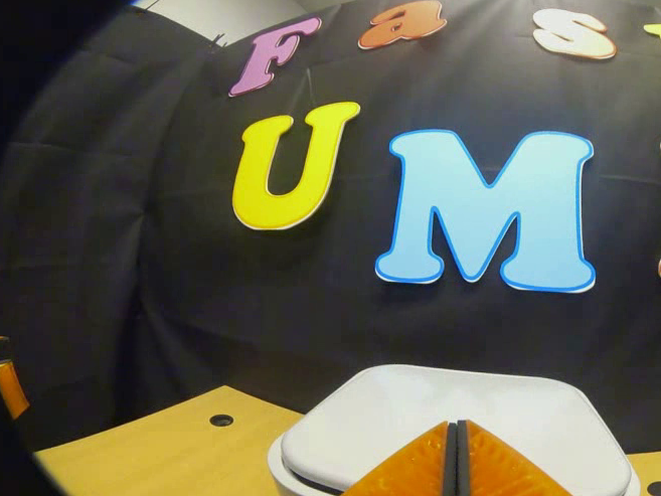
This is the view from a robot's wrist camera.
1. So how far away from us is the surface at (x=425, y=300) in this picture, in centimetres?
48.0 cm
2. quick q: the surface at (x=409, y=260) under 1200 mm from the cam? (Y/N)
Y
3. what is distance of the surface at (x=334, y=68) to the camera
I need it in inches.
25.7 in
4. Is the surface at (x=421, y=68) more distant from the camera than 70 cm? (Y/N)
N
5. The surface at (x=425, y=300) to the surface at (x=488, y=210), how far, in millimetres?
186 mm
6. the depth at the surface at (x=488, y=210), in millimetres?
424 mm
